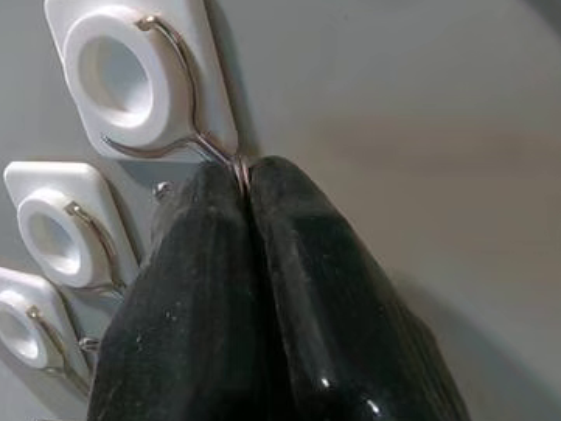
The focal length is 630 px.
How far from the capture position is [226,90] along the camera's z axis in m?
0.12

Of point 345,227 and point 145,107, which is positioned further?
point 145,107

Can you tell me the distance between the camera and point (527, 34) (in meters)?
0.09

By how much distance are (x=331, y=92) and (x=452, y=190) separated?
0.02 meters

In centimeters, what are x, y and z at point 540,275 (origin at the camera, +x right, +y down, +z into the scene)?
(3.9, 1.0, 10.3)

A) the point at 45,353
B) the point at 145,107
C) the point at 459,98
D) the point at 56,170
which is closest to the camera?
the point at 459,98

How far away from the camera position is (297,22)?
0.10 metres

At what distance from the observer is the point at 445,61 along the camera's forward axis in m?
0.09

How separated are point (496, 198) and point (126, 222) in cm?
8.8

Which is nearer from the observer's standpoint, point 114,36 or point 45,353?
point 114,36

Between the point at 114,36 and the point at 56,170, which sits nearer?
the point at 114,36

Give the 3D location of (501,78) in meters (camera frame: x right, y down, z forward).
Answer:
(0.030, -0.018, 0.091)

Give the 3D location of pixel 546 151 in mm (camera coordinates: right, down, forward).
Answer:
(36, -8, 93)

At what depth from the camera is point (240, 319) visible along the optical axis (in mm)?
65

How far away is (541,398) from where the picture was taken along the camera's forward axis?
0.12 metres

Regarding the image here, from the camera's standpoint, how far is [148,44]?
0.11 m

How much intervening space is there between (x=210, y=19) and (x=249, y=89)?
0.047 feet

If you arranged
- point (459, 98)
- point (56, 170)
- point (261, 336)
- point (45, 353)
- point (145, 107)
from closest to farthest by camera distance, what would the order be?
point (261, 336) < point (459, 98) < point (145, 107) < point (56, 170) < point (45, 353)

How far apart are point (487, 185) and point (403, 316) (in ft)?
0.13

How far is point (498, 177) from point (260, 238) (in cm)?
4.0

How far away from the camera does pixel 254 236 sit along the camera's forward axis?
0.269 feet

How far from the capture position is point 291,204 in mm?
85

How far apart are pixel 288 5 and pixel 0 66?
83 mm
